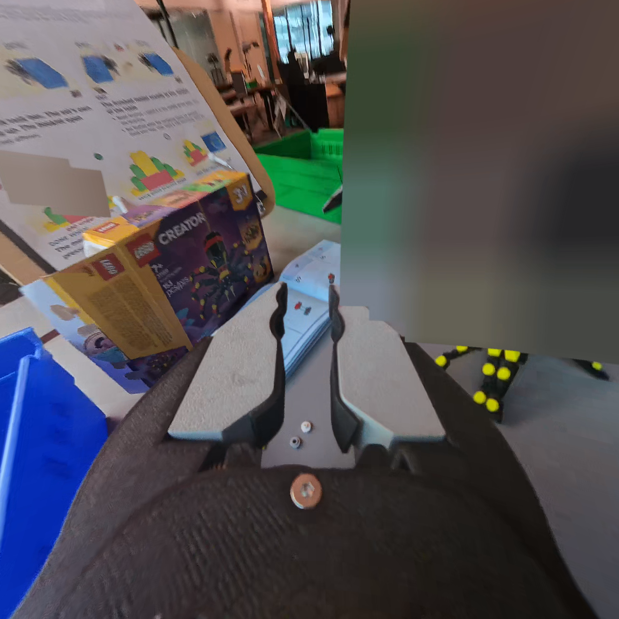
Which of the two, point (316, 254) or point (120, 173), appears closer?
point (120, 173)

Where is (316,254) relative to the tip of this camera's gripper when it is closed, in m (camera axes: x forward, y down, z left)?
(0.242, -0.069, -0.010)

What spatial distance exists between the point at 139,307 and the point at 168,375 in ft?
0.553

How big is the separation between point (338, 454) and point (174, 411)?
0.160m

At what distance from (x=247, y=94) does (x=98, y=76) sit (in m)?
5.093

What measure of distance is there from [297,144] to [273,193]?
0.955ft

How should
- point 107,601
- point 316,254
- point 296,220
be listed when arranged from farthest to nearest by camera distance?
point 296,220, point 316,254, point 107,601

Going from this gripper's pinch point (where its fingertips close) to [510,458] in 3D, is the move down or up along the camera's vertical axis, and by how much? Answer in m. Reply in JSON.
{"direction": "down", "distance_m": 0.049}

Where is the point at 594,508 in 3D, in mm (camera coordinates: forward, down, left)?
(154, 118, -170)

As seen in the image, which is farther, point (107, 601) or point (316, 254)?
point (316, 254)

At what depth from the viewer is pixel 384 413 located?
0.224ft

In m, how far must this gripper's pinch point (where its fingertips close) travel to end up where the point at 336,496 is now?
0.115

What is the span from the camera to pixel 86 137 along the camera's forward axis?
260mm

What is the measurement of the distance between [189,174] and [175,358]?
234mm

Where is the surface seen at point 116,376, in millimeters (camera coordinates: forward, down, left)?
(228, 59, 169)

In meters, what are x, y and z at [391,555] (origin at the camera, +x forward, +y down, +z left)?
(0.042, 0.040, -0.013)

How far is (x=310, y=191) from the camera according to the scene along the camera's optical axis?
0.472 meters

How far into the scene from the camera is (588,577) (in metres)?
0.135

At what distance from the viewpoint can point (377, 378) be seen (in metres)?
0.078

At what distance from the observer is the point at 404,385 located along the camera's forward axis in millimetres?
76

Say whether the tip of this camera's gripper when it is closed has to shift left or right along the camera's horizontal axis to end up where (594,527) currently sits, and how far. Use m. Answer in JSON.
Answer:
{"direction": "right", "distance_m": 0.163}

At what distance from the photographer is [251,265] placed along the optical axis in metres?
0.321

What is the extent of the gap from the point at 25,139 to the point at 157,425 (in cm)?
32.0

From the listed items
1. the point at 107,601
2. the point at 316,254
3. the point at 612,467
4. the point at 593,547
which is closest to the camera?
the point at 107,601

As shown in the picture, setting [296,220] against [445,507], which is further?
[296,220]

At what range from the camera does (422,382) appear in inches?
3.02

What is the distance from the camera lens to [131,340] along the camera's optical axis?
21.7 cm
